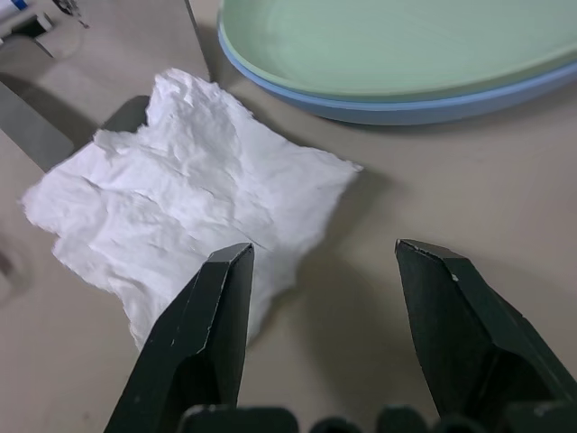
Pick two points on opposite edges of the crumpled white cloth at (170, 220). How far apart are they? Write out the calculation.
True size ≈ 9.5 cm
Endpoints: (120, 301), (242, 105)
Size in the image = √((242 − 120)² + (301 − 105)²) = 231 px
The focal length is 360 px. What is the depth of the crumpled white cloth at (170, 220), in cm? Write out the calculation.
Depth = focal length × true size / size in the image = 360 × 9.5 / 231 = 14.8 cm
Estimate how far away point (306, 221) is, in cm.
12.3
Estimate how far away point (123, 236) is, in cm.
13.4
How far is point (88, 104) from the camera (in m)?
0.22
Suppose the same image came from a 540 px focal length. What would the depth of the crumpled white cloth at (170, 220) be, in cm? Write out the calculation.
Depth = focal length × true size / size in the image = 540 × 9.5 / 231 = 22.2 cm
